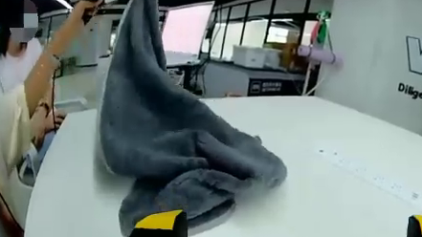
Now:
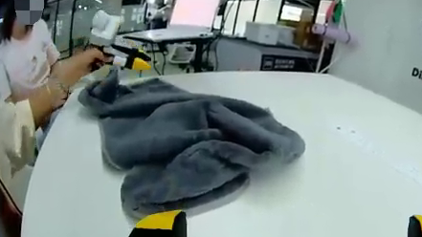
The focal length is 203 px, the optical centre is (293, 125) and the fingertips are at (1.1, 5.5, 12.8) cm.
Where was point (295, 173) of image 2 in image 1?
[278, 197]
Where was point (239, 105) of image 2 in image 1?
[225, 134]
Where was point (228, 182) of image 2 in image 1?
[216, 207]
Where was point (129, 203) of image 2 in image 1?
[127, 225]
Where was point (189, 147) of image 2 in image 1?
[180, 175]
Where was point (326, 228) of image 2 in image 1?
out of view
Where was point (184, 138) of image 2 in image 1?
[174, 162]
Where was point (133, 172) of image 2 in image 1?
[129, 198]
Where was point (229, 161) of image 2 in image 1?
[216, 188]
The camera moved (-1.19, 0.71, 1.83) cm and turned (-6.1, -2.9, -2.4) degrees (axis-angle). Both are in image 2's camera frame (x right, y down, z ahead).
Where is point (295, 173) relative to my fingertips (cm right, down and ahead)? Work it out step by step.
Match in image 1: (278, 197)
Lens distortion: small
Corrected for the turn = (278, 197) rotated by (6.1, 2.9, 2.4) degrees = (286, 173)
Shift in x = 286 − 295 = -9 px, too small to triangulate
Estimated depth ≈ 26.9 cm
Right of the camera = (x − centre x) × depth / focal length = (295 − 293) × 26.9 / 203 = 0.3 cm
Down from the camera = (y − centre y) × depth / focal length = (173 − 125) × 26.9 / 203 = 6.4 cm
From the fingertips = (right, down, depth) − fingertips = (0.3, 6.4, 26.9) − (1.1, 5.5, 12.8) = (-0.8, 0.9, 14.1) cm
Between the fingers? no
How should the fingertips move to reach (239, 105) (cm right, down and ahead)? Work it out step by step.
Match in image 1: (225, 134)
Lens distortion: small
Corrected for the turn = (225, 134) rotated by (6.1, 2.9, 2.4) degrees = (236, 110)
Shift in y = 110 − 105 = 5 px, too small to triangulate
Estimated depth ≈ 28.5 cm
Right of the camera = (x − centre x) × depth / focal length = (239 − 293) × 28.5 / 203 = -7.6 cm
Down from the camera = (y − centre y) × depth / focal length = (105 − 125) × 28.5 / 203 = -2.8 cm
From the fingertips = (right, down, depth) − fingertips = (-7.6, -2.8, 28.5) − (1.1, 5.5, 12.8) = (-8.7, -8.3, 15.7) cm
Between the fingers? no
